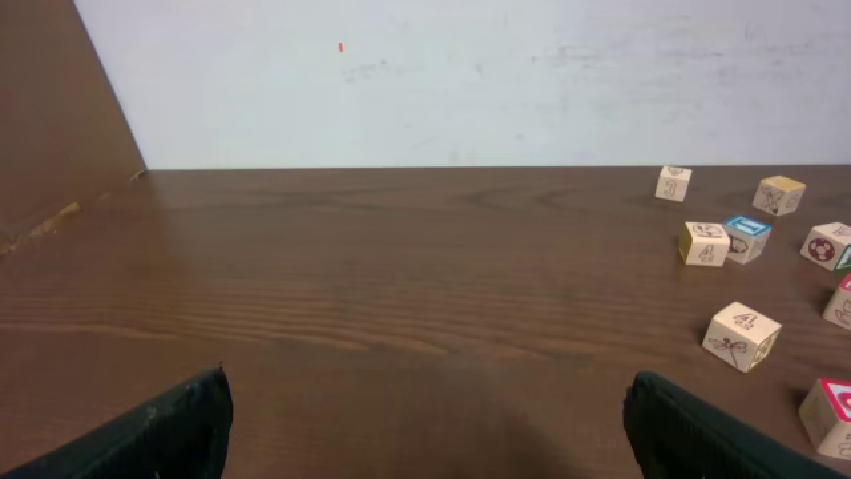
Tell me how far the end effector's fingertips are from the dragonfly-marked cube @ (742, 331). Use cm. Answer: 28.0 cm.
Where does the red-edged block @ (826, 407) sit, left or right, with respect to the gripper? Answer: Right.
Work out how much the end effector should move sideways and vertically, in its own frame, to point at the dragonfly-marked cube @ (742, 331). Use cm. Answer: 20.7 cm to the right; 10.6 cm down.
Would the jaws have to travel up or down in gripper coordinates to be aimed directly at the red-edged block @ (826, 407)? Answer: Down.
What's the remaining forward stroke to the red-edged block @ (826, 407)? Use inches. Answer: 4.0 in.
